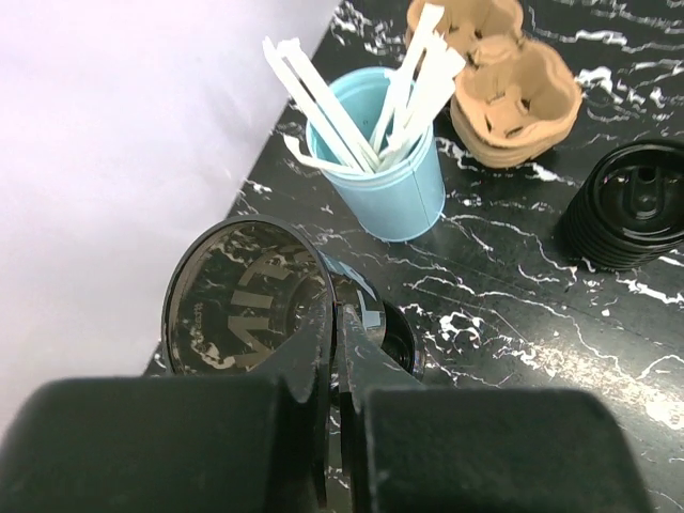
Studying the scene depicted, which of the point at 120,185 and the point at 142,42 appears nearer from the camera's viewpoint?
the point at 142,42

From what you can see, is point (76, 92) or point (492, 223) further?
point (492, 223)

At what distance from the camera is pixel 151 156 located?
1.385 feet

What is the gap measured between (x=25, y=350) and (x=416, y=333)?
0.376 meters

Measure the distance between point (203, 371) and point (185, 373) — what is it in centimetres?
1.0

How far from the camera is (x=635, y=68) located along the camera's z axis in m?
0.444

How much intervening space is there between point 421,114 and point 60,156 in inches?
11.79

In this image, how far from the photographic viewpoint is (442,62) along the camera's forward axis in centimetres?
28.1

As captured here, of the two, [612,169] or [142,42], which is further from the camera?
[142,42]

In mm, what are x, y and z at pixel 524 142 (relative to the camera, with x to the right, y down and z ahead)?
(166, -108, 380)

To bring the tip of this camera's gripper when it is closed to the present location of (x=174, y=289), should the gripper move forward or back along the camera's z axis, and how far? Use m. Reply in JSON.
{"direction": "forward", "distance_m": 0.030}

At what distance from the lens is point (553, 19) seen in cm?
48.8

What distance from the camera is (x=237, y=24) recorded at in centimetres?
45.5

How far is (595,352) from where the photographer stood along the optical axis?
0.385 meters

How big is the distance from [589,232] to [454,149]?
185 millimetres

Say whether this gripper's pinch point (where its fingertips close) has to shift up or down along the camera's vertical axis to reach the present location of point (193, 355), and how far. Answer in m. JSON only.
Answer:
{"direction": "down", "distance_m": 0.023}

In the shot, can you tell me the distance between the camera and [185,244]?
51.2cm

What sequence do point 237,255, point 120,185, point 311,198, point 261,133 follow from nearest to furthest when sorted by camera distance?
point 237,255 < point 120,185 < point 311,198 < point 261,133

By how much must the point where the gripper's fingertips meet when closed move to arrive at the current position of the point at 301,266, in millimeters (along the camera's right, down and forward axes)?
(-21, -16, 81)

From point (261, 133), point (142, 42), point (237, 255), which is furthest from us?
point (261, 133)

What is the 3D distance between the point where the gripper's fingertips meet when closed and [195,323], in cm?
7.9

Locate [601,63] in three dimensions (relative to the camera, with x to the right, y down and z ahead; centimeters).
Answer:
(28.6, -21.8, 45.7)

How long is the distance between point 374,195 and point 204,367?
0.218 metres

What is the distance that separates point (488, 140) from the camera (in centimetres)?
38.5

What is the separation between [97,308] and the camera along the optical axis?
434mm

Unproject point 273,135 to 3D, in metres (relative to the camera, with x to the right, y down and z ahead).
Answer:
(-0.096, -0.171, 0.567)

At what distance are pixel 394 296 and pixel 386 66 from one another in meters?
0.305
